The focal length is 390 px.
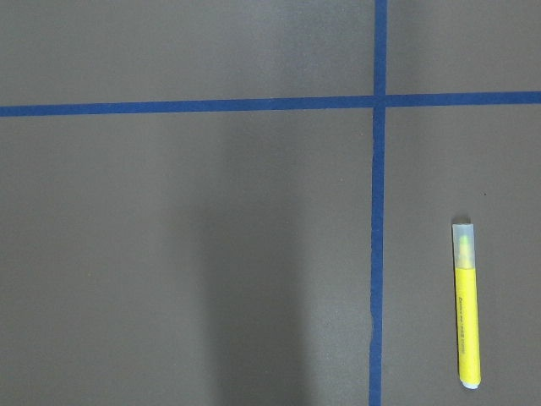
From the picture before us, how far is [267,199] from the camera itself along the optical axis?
1.145ft

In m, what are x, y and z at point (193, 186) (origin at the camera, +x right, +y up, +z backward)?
(-0.070, 0.014, -0.357)

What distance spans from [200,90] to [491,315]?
0.318 metres

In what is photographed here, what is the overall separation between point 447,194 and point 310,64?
0.530 feet

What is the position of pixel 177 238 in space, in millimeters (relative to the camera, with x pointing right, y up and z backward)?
(-86, -35, -361)

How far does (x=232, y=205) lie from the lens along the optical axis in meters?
0.353

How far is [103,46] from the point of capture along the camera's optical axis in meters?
0.364

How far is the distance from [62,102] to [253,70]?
185mm

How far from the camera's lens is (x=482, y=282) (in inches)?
12.90

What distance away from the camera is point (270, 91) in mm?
345

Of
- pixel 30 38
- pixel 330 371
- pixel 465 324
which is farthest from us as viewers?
pixel 30 38

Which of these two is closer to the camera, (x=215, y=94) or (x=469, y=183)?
(x=469, y=183)

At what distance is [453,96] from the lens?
32.5 centimetres

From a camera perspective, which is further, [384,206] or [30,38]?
[30,38]

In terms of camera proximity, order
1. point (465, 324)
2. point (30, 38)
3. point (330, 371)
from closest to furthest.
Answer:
point (465, 324)
point (330, 371)
point (30, 38)

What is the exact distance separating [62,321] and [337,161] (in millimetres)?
305

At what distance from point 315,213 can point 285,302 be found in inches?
3.32

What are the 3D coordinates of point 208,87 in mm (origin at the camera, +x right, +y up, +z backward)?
(-56, 103, -352)

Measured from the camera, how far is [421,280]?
1.096ft

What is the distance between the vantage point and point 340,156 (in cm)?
33.9

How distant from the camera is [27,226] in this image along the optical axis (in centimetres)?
38.1

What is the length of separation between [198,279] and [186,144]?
0.125 metres

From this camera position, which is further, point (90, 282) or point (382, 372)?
point (90, 282)
